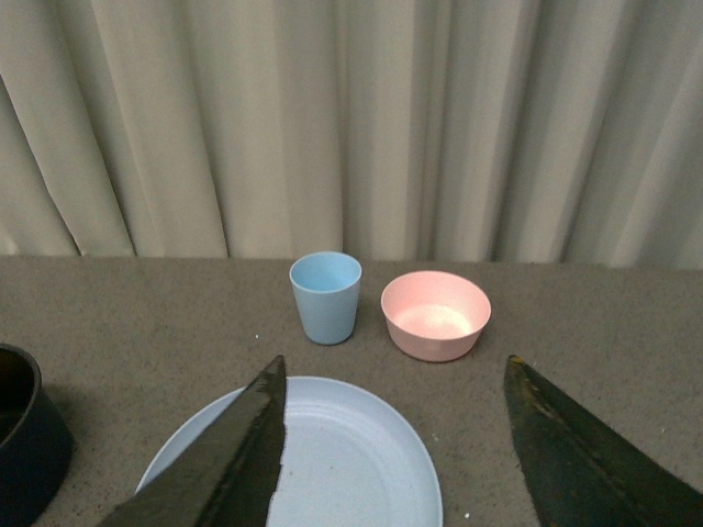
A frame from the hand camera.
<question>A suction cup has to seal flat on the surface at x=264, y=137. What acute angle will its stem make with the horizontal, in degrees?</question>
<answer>1</answer>
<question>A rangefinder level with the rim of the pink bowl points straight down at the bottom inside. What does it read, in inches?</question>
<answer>1.8</answer>
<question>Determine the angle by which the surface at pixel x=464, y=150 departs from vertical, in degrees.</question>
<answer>1</answer>
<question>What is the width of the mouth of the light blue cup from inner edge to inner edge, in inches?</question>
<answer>2.7</answer>
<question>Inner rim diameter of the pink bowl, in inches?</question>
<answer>4.5</answer>
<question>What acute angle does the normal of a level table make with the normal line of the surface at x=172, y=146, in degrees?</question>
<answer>88</answer>
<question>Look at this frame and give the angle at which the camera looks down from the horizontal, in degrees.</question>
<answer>32</answer>
